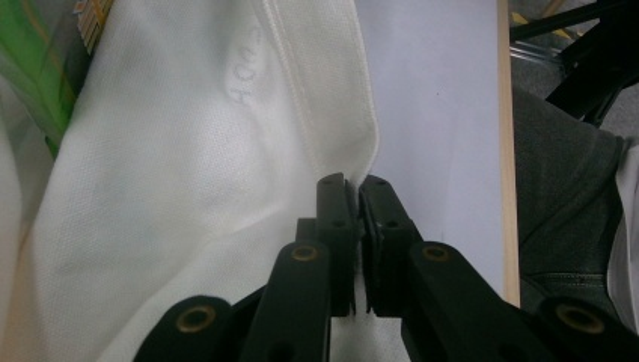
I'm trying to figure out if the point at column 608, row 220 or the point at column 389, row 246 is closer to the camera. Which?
Depth-wise, of the point at column 608, row 220 and the point at column 389, row 246, the nearer is the point at column 389, row 246.
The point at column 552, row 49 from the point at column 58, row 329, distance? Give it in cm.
The actual distance between the point at column 552, row 49 and the point at column 58, row 329 is close to 151.0 centimetres.
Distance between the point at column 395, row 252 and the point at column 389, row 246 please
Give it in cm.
The estimated distance from the point at column 389, row 246 to the point at column 395, row 252 is 0.2 centimetres.
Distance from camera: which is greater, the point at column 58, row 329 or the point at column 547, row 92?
Of the point at column 58, row 329 and the point at column 547, row 92, the camera is farther from the point at column 547, row 92.
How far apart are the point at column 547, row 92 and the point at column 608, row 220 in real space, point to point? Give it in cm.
The estimated distance from the point at column 608, row 220 to the point at column 547, row 92 is 101.5 centimetres.
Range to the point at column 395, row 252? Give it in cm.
Looking through the camera, the point at column 395, row 252 is about 7.6 centimetres away.
